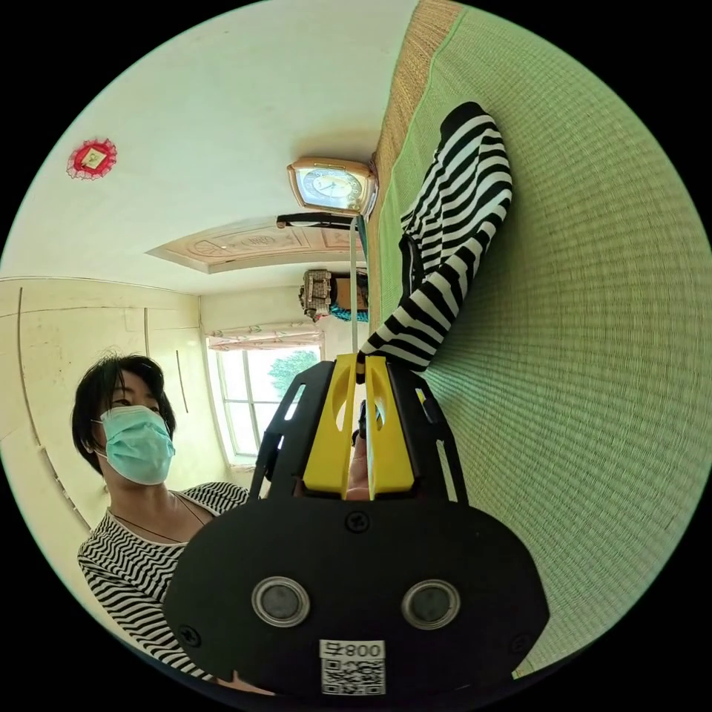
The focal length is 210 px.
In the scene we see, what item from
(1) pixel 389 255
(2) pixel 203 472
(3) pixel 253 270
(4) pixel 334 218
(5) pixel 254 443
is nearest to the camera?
(1) pixel 389 255

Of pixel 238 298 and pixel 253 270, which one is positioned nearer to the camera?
pixel 253 270

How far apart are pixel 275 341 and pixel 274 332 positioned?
0.144 m

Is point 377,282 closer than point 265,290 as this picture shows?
Yes

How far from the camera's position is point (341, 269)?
2247 millimetres

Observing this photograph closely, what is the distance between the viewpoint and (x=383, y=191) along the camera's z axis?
1.845 ft

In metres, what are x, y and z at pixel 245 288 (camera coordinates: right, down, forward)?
(-1.693, -1.091, 2.771)

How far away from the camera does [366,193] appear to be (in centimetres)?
71.5

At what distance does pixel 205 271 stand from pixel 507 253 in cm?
263.4

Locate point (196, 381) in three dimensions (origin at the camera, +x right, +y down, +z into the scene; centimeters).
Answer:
(-275.3, 36.4, 289.6)

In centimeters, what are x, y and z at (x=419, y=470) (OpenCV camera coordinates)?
(2.1, 3.7, 6.1)

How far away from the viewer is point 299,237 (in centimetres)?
151.2

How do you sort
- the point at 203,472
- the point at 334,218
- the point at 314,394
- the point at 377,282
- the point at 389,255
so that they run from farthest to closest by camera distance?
the point at 203,472
the point at 334,218
the point at 377,282
the point at 389,255
the point at 314,394

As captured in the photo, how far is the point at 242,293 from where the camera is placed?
285.6 cm

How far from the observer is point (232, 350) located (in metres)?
3.033

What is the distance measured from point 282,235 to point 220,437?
12.367ft

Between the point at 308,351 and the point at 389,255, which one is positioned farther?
the point at 308,351

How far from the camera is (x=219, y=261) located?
1.785 metres

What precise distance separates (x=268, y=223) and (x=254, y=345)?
7.321 ft

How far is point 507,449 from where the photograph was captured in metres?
0.144

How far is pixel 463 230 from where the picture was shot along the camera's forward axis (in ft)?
0.616

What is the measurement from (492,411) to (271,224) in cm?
157.3

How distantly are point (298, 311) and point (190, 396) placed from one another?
2326mm
